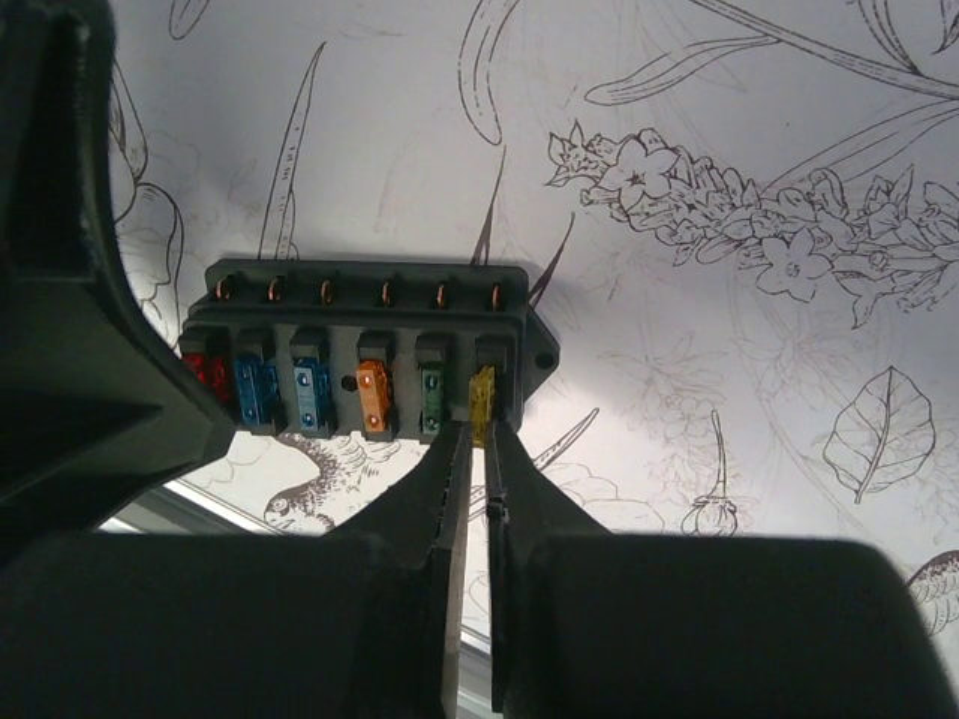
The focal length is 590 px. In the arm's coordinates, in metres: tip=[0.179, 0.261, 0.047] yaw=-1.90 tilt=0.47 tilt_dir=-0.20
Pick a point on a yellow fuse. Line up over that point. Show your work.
Yellow fuse: pixel (481, 405)
Spot straight below the gripper: (466, 410)
Error right in the picture ≈ 0.004 m
Error up in the picture ≈ 0.007 m
Picture right, in the arm's axes = (cos(yaw), sin(yaw)) = (cos(-1.90), sin(-1.90)) = (-0.323, -0.946)
Picture up, in the arm's axes = (-sin(yaw), cos(yaw)) = (0.946, -0.323)
Move = error right * picture right + error up * picture up = 0.004 * (-0.323, -0.946) + 0.007 * (0.946, -0.323) = (0.005, -0.006) m
Target = tip + move = (0.179, 0.261) + (0.005, -0.006) = (0.184, 0.255) m
Length of the move = sqrt(0.005^2 + (-0.006)^2) = 0.008 m
Lined up already (within 0.02 m)? 0.008 < 0.02, so yes
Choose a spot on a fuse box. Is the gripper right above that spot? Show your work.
Fuse box: pixel (360, 337)
Spot straight below the gripper: (466, 410)
Error right in the picture ≈ -0.027 m
Error up in the picture ≈ 0.021 m
Picture right, in the arm's axes = (cos(yaw), sin(yaw)) = (cos(-1.90), sin(-1.90)) = (-0.323, -0.946)
Picture up, in the arm's axes = (-sin(yaw), cos(yaw)) = (0.946, -0.323)
Move = error right * picture right + error up * picture up = -0.027 * (-0.323, -0.946) + 0.021 * (0.946, -0.323) = (0.029, 0.019) m
Target = tip + move = (0.179, 0.261) + (0.029, 0.019) = (0.208, 0.280) m
Length of the move = sqrt(0.029^2 + 0.019^2) = 0.035 m
Lined up (within 0.02 m)? 0.035 >= 0.02, so no
